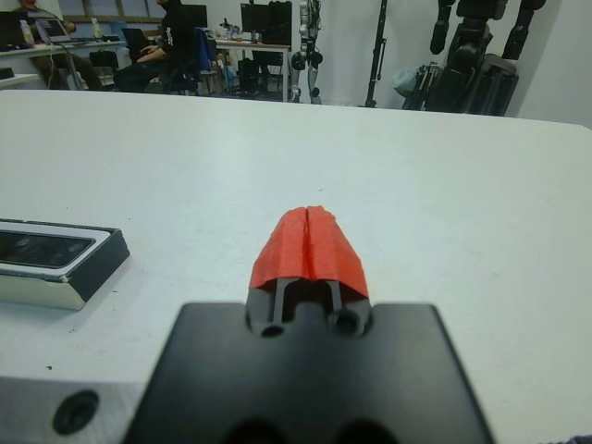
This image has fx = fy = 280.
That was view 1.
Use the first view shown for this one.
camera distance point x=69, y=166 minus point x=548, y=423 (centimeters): 18.8
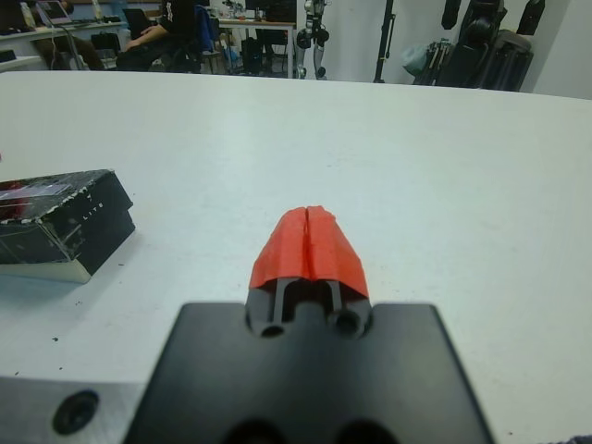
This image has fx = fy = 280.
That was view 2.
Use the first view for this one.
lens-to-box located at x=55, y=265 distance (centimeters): 14.1
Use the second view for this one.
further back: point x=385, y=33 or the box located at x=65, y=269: point x=385, y=33
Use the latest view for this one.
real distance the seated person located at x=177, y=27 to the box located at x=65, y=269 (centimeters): 253.1
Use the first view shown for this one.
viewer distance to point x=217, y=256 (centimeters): 18.3
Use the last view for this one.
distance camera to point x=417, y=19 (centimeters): 210.8
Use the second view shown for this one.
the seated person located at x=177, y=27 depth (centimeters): 196.9
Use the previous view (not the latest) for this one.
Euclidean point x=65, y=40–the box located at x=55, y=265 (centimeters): 279.8
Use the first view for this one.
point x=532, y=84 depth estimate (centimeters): 174.8
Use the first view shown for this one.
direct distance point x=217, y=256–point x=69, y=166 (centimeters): 24.1
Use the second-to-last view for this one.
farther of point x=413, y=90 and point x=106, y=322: point x=413, y=90
